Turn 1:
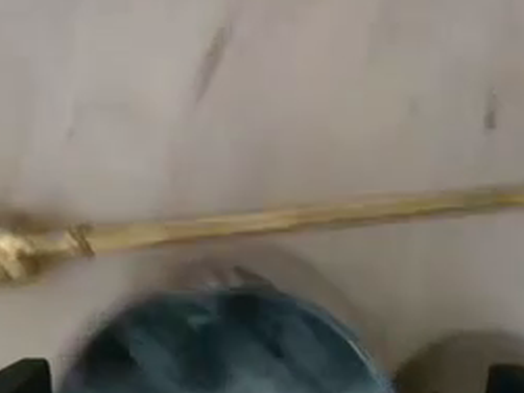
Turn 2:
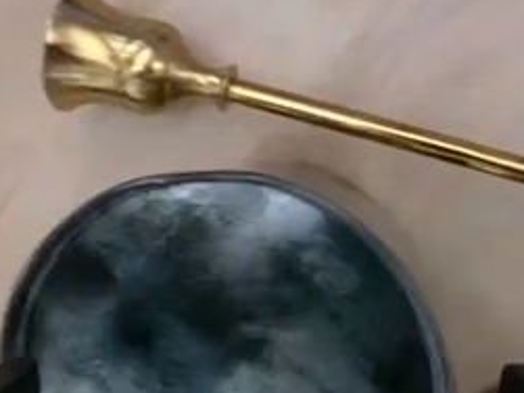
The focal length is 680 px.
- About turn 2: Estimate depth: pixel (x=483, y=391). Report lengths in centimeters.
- ~19.5 centimeters
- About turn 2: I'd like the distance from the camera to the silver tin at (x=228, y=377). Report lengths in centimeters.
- ~11.8 centimeters
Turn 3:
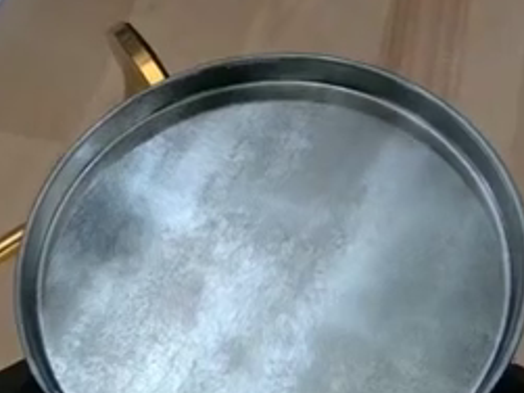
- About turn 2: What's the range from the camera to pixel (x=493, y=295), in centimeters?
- ~19.1 centimeters
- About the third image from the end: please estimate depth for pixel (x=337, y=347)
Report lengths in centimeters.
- ~13.9 centimeters
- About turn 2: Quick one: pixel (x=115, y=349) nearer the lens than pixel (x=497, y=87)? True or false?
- true
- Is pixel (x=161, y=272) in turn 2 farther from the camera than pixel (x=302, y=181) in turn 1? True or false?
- false
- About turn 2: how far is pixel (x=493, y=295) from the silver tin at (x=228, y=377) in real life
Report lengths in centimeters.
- ~10.1 centimeters
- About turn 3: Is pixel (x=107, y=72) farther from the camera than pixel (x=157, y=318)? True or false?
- true
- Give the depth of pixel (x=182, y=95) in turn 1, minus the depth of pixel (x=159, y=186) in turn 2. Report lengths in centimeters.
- 10.7 centimeters
